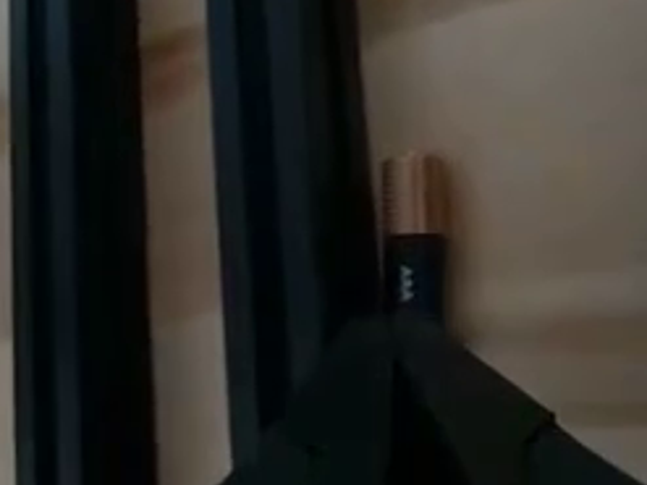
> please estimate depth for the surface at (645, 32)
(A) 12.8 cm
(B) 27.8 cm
A
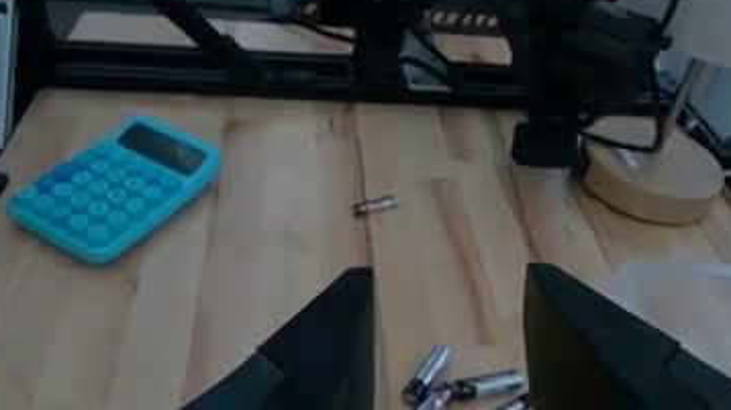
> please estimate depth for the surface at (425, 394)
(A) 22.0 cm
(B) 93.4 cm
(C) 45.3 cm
C
